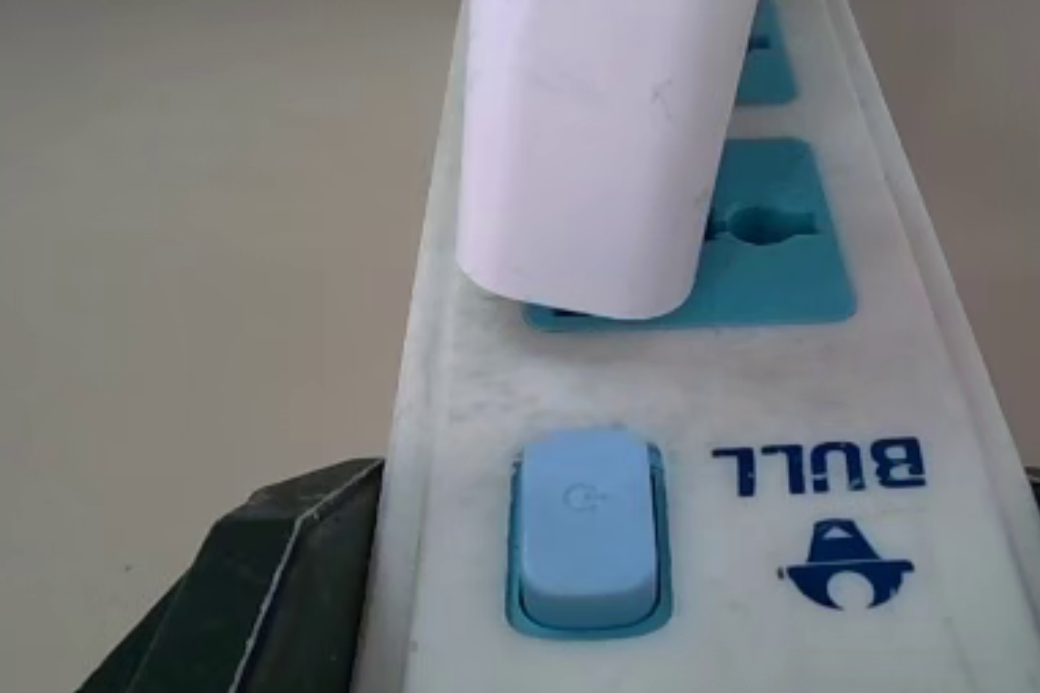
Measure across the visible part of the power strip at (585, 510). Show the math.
True size ≈ 5.6 cm
Opposite edges: (372, 590), (981, 364)
Apparent size = √((981 − 372)² + (590 − 364)²) = 650 px
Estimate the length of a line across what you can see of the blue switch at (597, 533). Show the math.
True size ≈ 1.1 cm
Opposite edges: (514, 533), (661, 533)
Apparent size = 661 − 514 = 147 px
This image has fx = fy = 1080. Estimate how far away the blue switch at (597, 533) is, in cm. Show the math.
Distance = focal length × true size / apparent size = 1080 × 1.1 / 147 = 8.1 cm
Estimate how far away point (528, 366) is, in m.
0.096
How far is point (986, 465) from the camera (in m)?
0.088
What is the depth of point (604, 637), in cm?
8.0
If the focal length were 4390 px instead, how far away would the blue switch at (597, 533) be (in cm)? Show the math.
Distance = focal length × true size / apparent size = 4390 × 1.1 / 147 = 32.9 cm
